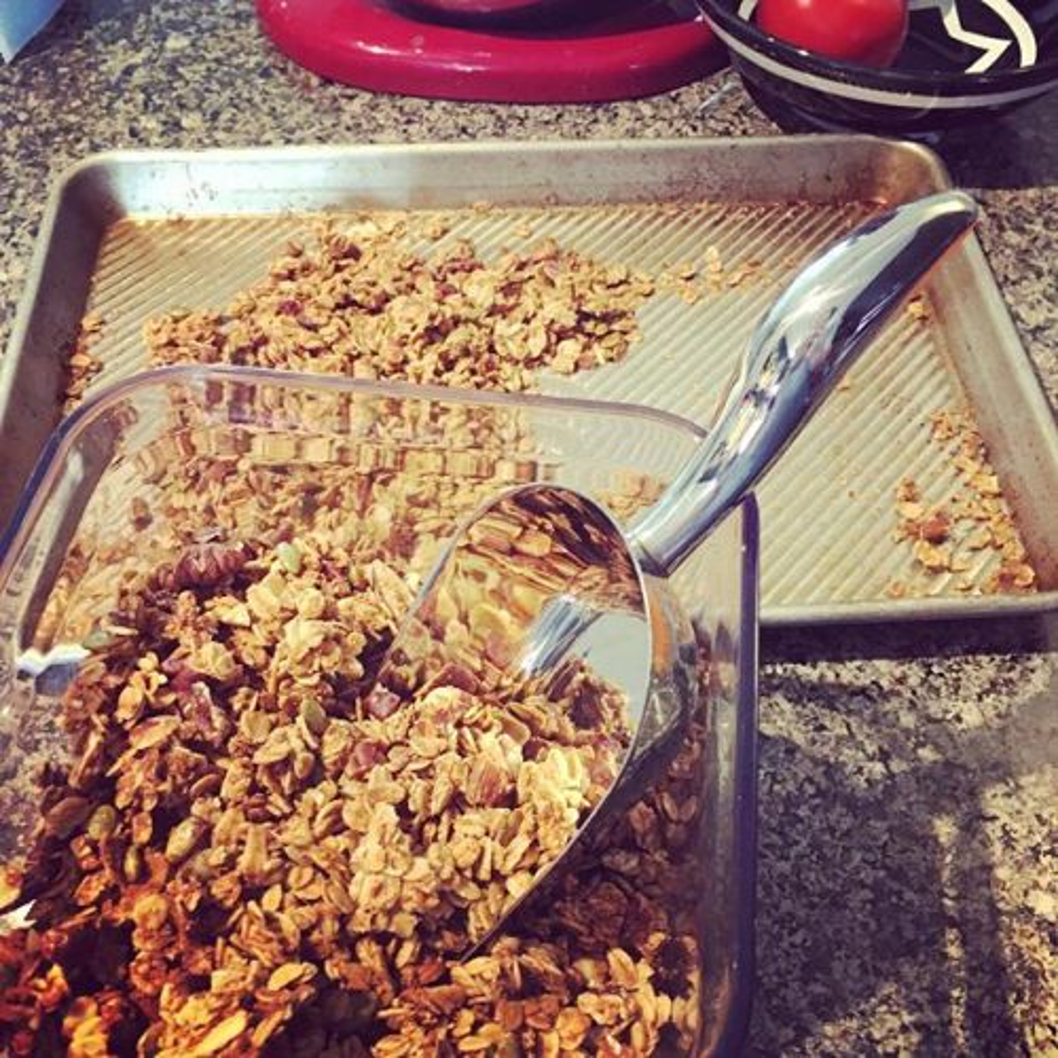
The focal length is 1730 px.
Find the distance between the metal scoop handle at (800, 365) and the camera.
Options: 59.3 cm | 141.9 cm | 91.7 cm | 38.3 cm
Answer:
38.3 cm
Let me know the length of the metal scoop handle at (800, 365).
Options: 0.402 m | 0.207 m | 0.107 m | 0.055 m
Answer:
0.107 m
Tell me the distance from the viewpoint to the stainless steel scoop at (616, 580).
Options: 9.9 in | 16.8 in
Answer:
16.8 in
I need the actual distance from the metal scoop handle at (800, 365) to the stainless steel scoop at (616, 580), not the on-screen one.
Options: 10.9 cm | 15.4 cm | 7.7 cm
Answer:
7.7 cm
